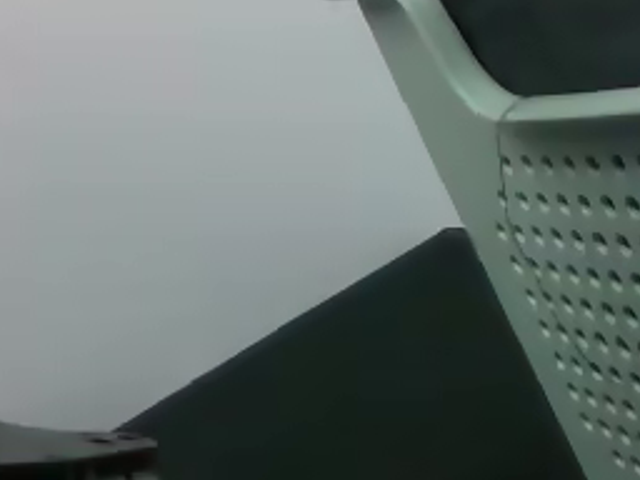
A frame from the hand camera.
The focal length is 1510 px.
farther from lens, the surface at (406, 211) or the surface at (631, 156)	The surface at (406, 211).
the surface at (146, 291) camera range	820 mm.
the surface at (146, 291) to the surface at (221, 56) dist	134 mm.
viewer distance to the surface at (551, 378)	440 mm.
